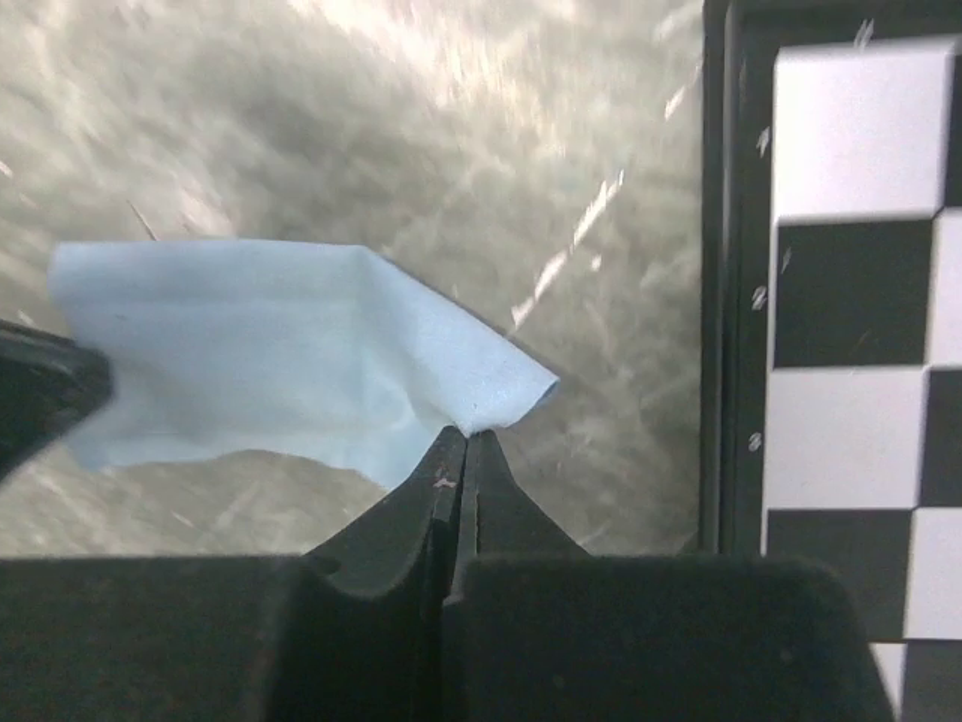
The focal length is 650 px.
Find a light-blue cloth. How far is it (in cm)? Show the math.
Pixel: (281, 346)
Edge pixels: (295, 454), (308, 244)
Apparent size = √((308 - 295)² + (454 - 244)²) = 210 px
Physical size ≈ 5.7 cm
Distance = focal length × physical size / apparent size = 650 × 5.7 / 210 = 17.6 cm
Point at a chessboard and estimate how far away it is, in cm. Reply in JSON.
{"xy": [928, 397], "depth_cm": 15.4}
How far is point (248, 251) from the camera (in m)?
0.165
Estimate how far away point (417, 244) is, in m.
0.181
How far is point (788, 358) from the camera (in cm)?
15.5
